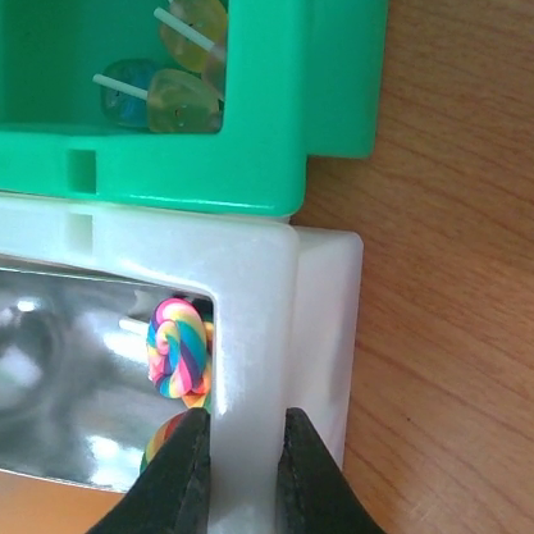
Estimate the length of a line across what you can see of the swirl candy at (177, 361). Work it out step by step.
Physical size ≈ 2.1 cm
Edges: (174, 298), (180, 397)
Size in pixels = √((180 − 174)² + (397 − 298)²) = 99 px
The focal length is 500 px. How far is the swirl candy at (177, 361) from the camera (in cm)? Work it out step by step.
Depth = focal length × physical size ÷ size in pixels = 500 × 2.1 ÷ 99 = 10.6 cm
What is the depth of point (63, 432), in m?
0.139
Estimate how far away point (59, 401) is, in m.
0.138
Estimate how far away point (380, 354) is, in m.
0.140
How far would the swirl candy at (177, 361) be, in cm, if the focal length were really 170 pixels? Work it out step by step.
Depth = focal length × physical size ÷ size in pixels = 170 × 2.1 ÷ 99 = 3.6 cm
